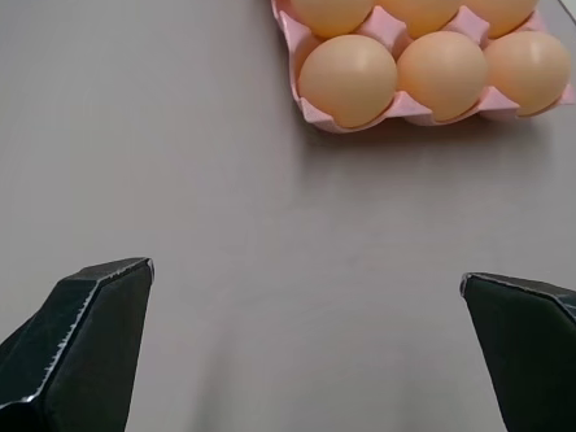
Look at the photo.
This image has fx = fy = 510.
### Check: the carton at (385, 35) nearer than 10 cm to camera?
No

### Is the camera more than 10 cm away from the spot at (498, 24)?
Yes

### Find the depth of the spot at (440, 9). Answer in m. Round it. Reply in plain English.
Seen from the camera, the spot at (440, 9) lies at a depth of 0.25 m.

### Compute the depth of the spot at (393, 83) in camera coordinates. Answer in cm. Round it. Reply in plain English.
The range from the camera to the spot at (393, 83) is 22 cm.

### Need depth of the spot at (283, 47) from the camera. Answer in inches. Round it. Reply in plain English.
Along the camera's viewing axis, the spot at (283, 47) is 11 in out.

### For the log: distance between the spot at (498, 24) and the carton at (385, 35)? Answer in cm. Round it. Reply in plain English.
The distance of the spot at (498, 24) from the carton at (385, 35) is about 7 cm.

